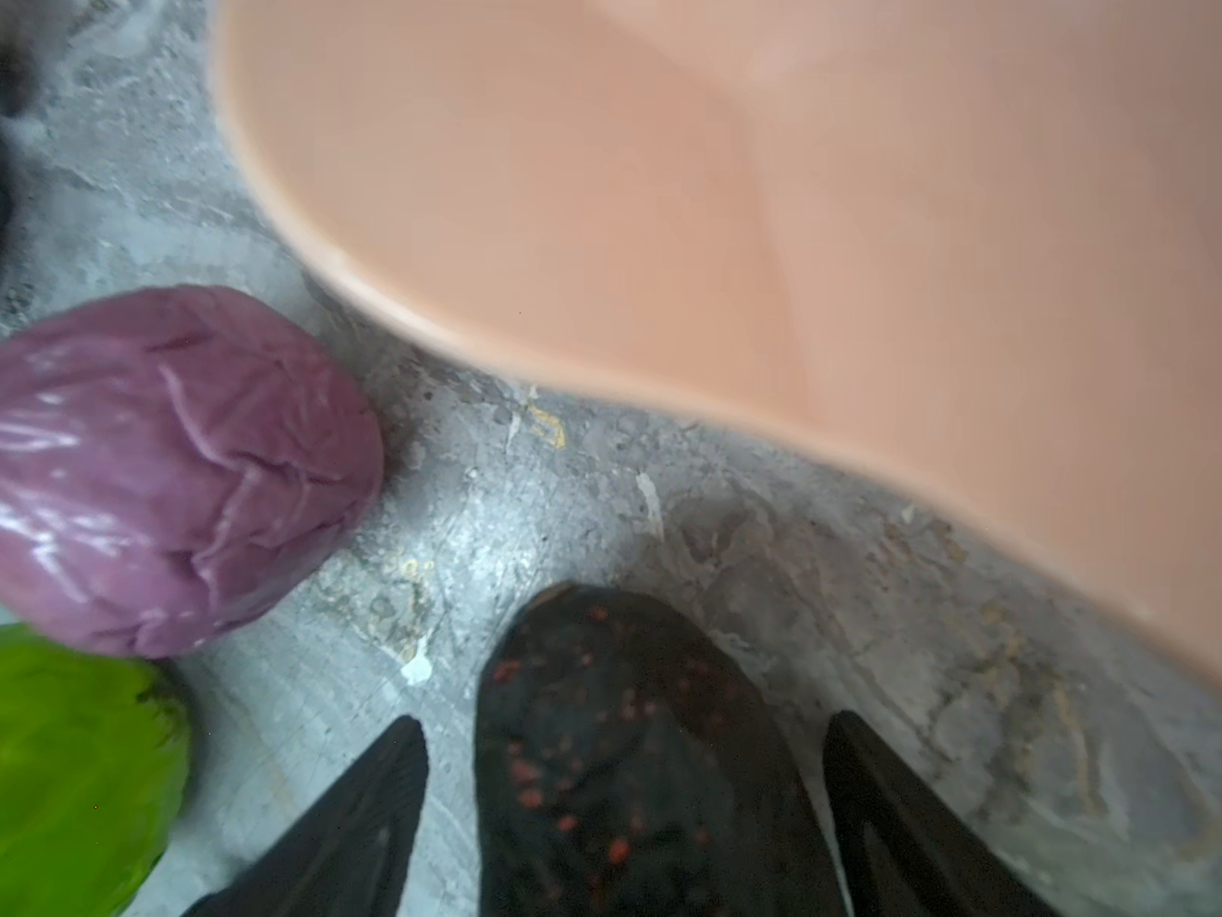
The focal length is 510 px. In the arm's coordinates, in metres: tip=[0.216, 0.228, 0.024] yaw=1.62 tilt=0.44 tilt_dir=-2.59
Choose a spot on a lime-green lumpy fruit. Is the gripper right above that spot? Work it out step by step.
Lime-green lumpy fruit: pixel (53, 730)
Where the gripper would land: (630, 700)
Offset right in the picture ≈ -0.108 m
Offset up in the picture ≈ -0.002 m
Picture right, in the arm's axes = (cos(yaw), sin(yaw)) = (cos(1.62), sin(1.62)) = (-0.049, 0.999)
Picture up, in the arm's axes = (-sin(yaw), cos(yaw)) = (-0.999, -0.049)
Move = offset right × picture right + offset up × picture up = -0.108 × (-0.049, 0.999) + (-0.002) × (-0.999, -0.049) = (0.007, -0.108) m
Goal = tip + move = (0.216, 0.228) + (0.007, -0.108) = (0.223, 0.120) m
Length of the move = √(0.007² + (-0.108)²) = 0.108 m
Lined up (within 0.02 m)? 0.108 ≥ 0.02, so no
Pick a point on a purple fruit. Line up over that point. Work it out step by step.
Purple fruit: pixel (155, 447)
Where the gripper would land: (630, 700)
Offset right in the picture ≈ -0.056 m
Offset up in the picture ≈ 0.053 m
Picture right, in the arm's axes = (cos(yaw), sin(yaw)) = (cos(1.62), sin(1.62)) = (-0.049, 0.999)
Picture up, in the arm's axes = (-sin(yaw), cos(yaw)) = (-0.999, -0.049)
Move = offset right × picture right + offset up × picture up = -0.056 × (-0.049, 0.999) + 0.053 × (-0.999, -0.049) = (-0.050, -0.059) m
Goal = tip + move = (0.216, 0.228) + (-0.050, -0.059) = (0.166, 0.169) m
Length of the move = √((-0.050)² + (-0.059)²) = 0.077 m
Already lined up (within 0.02 m)? 0.077 ≥ 0.02, so no
